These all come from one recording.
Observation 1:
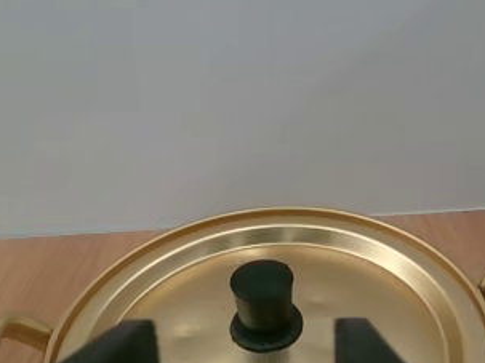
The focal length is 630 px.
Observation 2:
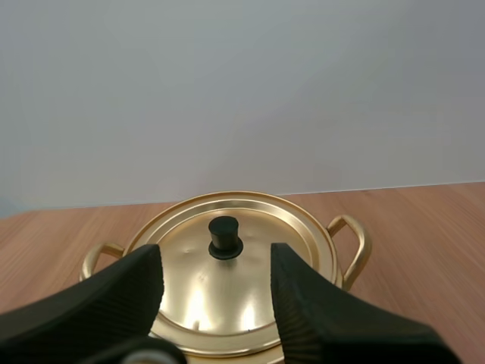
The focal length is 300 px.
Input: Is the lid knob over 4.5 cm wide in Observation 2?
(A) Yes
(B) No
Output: (B)
